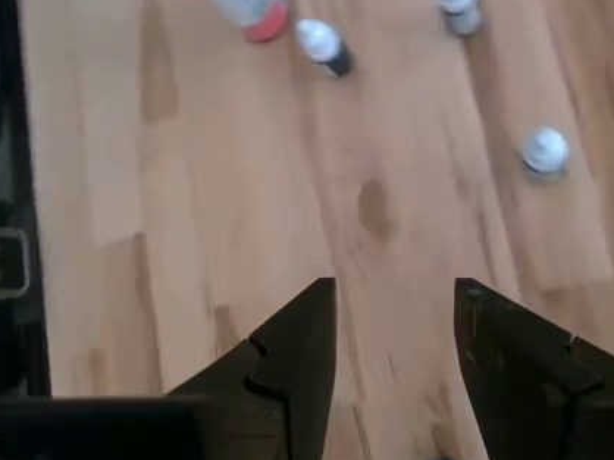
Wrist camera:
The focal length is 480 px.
**Question:** Is the gripper pointing at the tiny white-capped bottle seen at column 547, row 146 tightly enough, meaning within 0.04 m? Write 1 for yes and 0 for no.
**Answer:** 0

**Question:** What is the depth gap between the gripper fingertips and the tiny white-capped bottle seen at column 547, row 146, along the approach direction only, in metres? Just the number.
**Answer:** 0.095

